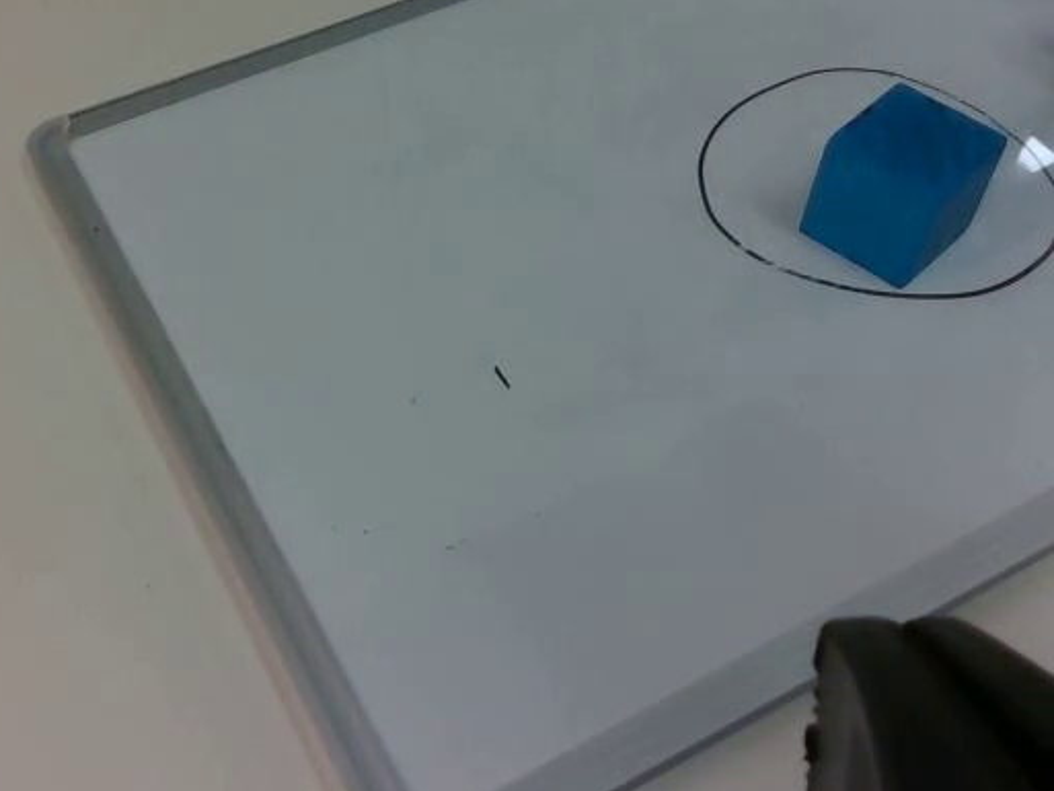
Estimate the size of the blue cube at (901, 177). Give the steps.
Actual span: about 6.8 cm
Endpoints: (857, 264), (939, 104)
Span in the image = sqrt((939 - 857)^2 + (264 - 104)^2) = 180 px
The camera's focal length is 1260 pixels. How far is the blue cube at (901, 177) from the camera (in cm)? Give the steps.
Depth = focal length * actual span / span in the image = 1260 * 6.8 / 180 = 47.6 cm
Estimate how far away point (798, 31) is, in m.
0.62
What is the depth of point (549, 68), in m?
0.61
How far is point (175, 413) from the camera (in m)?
0.48
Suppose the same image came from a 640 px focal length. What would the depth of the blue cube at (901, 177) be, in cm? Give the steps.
Depth = focal length * actual span / span in the image = 640 * 6.8 / 180 = 24.2 cm
